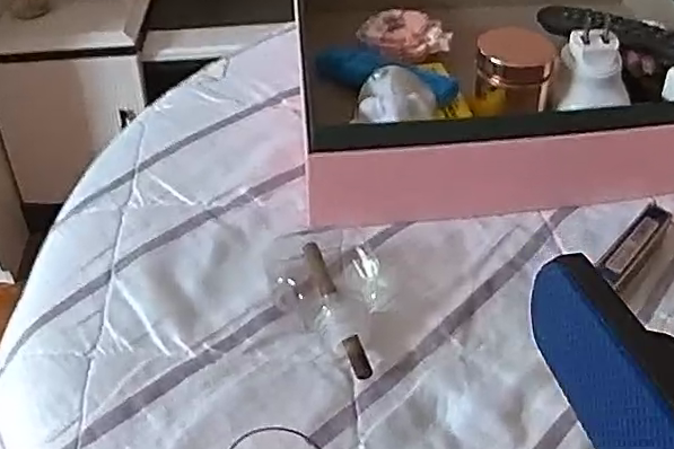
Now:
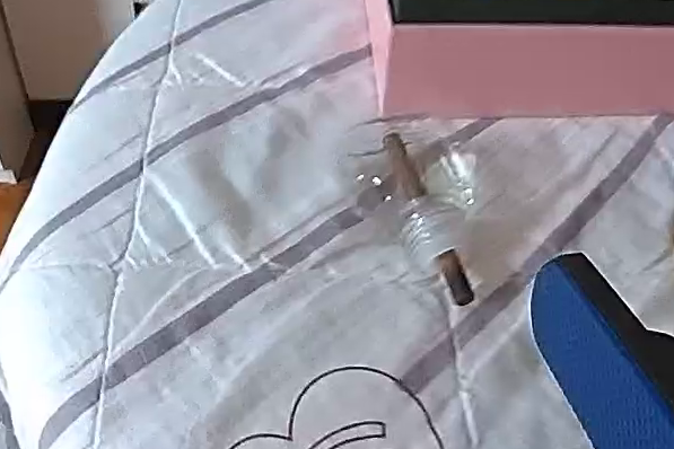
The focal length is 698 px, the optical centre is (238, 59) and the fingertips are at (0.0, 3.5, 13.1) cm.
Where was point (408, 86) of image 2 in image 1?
[328, 202]
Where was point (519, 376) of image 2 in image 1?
[409, 433]
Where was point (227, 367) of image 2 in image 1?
[173, 430]
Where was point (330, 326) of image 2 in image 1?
[254, 398]
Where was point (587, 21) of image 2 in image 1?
[484, 138]
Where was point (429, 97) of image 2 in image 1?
[348, 209]
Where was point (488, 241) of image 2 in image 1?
[388, 328]
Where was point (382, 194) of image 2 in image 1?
[297, 294]
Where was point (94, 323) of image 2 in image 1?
[71, 398]
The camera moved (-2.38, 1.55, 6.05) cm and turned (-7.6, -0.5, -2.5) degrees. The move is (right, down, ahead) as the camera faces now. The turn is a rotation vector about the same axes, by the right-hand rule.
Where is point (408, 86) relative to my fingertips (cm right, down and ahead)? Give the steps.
Match in image 1: (328, 202)
Lens distortion: small
Corrected for the turn = (328, 202) rotated by (7.6, 0.5, 2.5) degrees = (328, 112)
Shift in x = 328 - 408 = -80 px
Pixels from centre = 328 - 238 = 90 px
Depth = (focal length * move right - pixels from centre * move ahead) / shift = (698 * (-2.38) - 90 * 6.05) / (-80) = (-1661.24 - 544.5) / (-80) = -2205.74 / (-80) = 27.6 cm
Right of the camera = (x - centre x) * depth / focal length = (408 - 238) * 27.6 / 698 = 6.7 cm
Down from the camera = (y - centre y) * depth / focal length = (86 - 59) * 27.6 / 698 = 1.1 cm
From the fingertips = (right, down, depth) - fingertips = (6.7, 1.1, 27.6) - (0.0, 3.5, 13.1) = (6.7, -2.4, 14.5) cm
Is that point where the fingertips would close? no
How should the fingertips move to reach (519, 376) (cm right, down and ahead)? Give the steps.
Match in image 1: (409, 433)
Lens distortion: too large to triangulate
Estimated depth: about 17.8 cm
Right of the camera: about 8.3 cm
Down from the camera: about 9.3 cm
From the fingertips = (right, down, depth) - fingertips = (8.3, 9.3, 17.8) - (0.0, 3.5, 13.1) = (8.3, 5.8, 4.7) cm
Is that point where the fingertips would close? no
